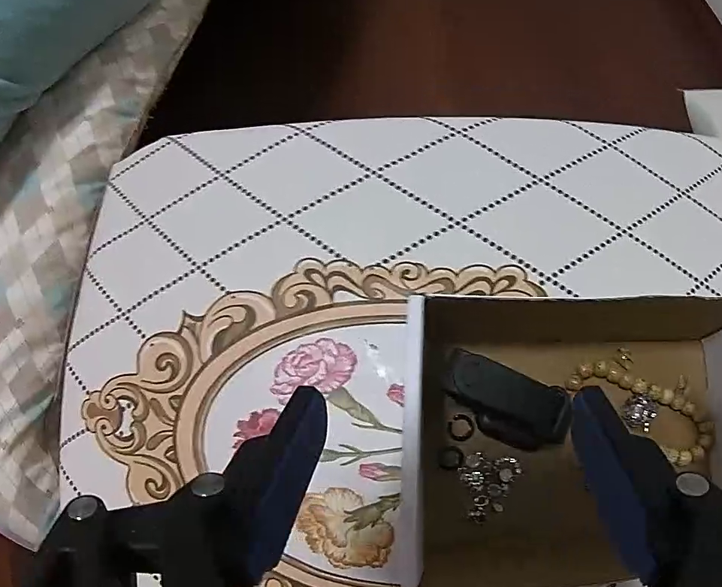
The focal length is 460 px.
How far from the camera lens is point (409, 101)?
0.859 m

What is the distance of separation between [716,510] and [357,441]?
0.630 ft

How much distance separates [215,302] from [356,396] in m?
0.103

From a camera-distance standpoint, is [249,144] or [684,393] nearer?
[684,393]

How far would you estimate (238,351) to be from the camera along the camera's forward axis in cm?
25.9

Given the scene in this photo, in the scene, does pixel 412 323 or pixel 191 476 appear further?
pixel 191 476

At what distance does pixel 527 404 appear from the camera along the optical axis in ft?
0.588

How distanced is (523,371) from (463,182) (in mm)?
122

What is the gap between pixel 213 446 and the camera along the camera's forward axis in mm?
243

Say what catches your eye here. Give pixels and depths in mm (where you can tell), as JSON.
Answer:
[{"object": "beige bead bracelet", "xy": [690, 407]}, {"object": "open cardboard box", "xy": [419, 437], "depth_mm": 166}, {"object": "table", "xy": [367, 197], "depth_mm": 280}, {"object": "black wristband", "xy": [506, 400], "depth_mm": 179}]

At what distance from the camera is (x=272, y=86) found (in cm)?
91.8

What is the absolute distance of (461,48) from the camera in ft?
2.932

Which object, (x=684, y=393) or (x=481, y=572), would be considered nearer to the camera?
(x=481, y=572)

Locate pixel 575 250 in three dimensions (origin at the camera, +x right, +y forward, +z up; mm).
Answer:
(126, 251, 25)

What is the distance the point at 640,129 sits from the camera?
27.2 centimetres

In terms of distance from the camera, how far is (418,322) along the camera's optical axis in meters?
0.178

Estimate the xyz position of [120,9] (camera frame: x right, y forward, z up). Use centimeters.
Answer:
(-24.8, 34.0, 26.3)

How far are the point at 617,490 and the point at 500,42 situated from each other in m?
1.042
